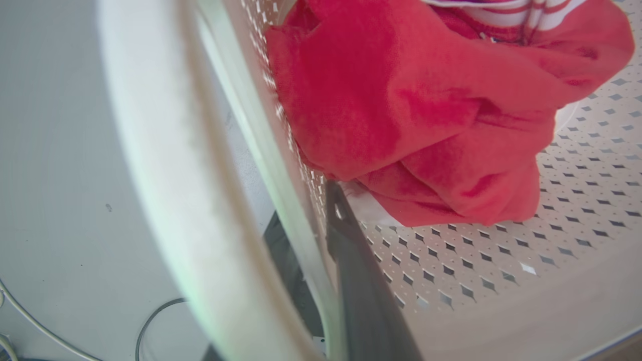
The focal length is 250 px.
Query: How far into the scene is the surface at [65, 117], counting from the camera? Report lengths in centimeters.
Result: 37.2 centimeters from the camera.
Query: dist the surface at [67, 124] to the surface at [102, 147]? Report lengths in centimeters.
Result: My estimate is 6.5 centimeters.
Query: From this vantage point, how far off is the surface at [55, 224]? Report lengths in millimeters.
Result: Depth: 383 millimeters.
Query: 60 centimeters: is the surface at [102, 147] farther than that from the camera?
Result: no
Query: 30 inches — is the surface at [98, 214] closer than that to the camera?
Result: yes
